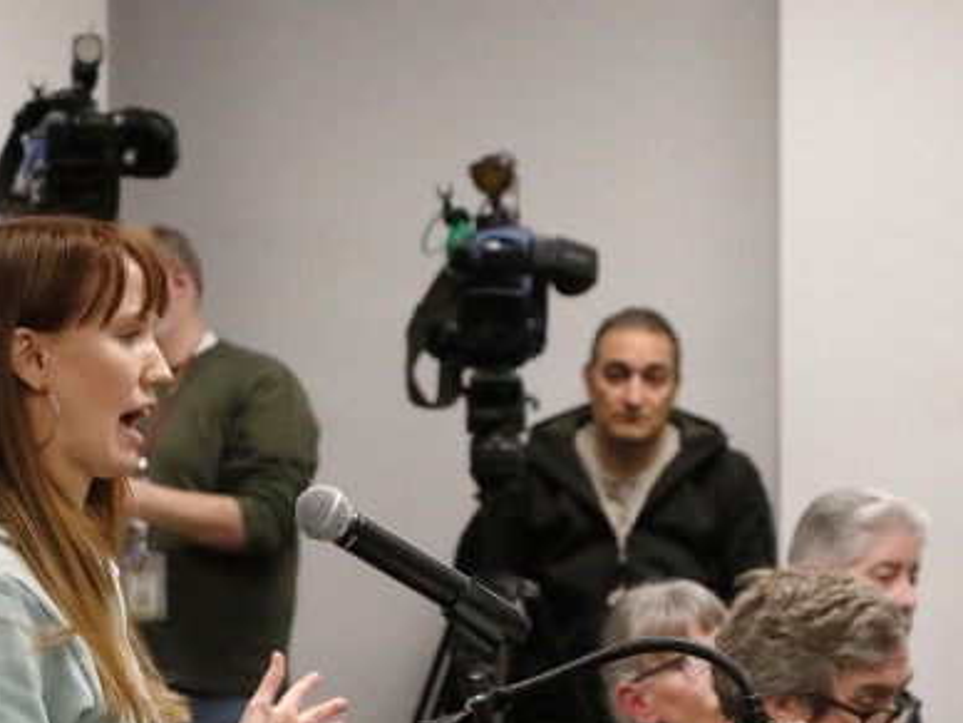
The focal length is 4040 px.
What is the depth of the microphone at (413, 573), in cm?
291.2
